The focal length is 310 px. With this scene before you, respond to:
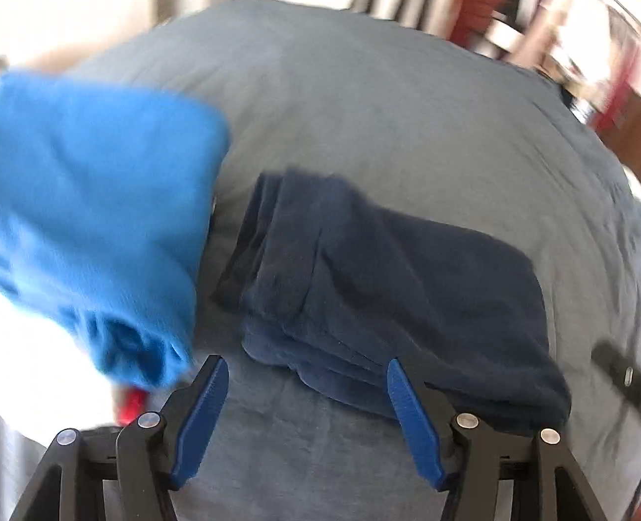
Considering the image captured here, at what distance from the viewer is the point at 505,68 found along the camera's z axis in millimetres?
936

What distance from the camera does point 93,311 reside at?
0.319ft

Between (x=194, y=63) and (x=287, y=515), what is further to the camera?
(x=194, y=63)

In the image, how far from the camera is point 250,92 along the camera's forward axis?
0.376 m

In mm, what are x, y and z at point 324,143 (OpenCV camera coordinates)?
(5, -131, 325)

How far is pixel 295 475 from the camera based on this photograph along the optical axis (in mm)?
146

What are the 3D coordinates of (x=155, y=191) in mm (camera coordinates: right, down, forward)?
(-81, -35, 133)

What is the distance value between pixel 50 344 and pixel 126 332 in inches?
4.30

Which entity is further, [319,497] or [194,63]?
[194,63]

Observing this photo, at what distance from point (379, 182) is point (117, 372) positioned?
0.921ft

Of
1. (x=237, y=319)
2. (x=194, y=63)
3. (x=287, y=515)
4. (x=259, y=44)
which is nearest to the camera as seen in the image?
(x=287, y=515)

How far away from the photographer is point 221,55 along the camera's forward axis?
18.03 inches

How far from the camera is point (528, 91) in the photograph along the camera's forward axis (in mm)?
829

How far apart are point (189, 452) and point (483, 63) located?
134.4 cm

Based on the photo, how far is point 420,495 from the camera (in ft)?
0.483

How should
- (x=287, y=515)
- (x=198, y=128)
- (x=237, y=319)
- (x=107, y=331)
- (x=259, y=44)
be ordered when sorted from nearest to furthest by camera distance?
1. (x=107, y=331)
2. (x=287, y=515)
3. (x=198, y=128)
4. (x=237, y=319)
5. (x=259, y=44)

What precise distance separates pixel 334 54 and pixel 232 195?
474 mm

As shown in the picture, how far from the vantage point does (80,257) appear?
9.5 cm

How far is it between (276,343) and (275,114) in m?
0.291

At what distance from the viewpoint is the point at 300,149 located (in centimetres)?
31.1

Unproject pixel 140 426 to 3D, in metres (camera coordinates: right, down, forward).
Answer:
(-0.047, 0.043, 0.061)

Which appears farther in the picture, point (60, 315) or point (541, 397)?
point (541, 397)

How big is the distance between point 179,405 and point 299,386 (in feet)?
0.380
